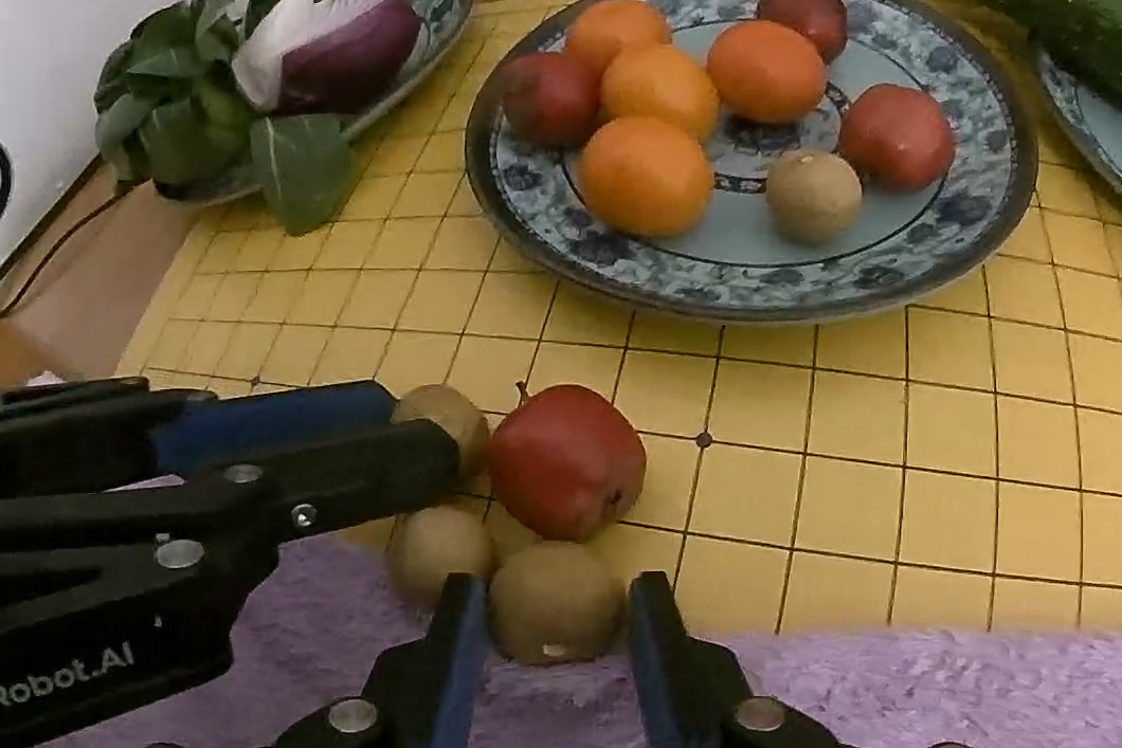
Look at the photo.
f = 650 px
The physical width of the red fruit at (567, 466) comes out to 30 millimeters.
In this photo, of the blue-patterned plate at (908, 247) and the red fruit at (567, 466), the more distant one is the blue-patterned plate.
The distance from the camera to the small brown fruit at (556, 600) comes out to 116 millimeters.
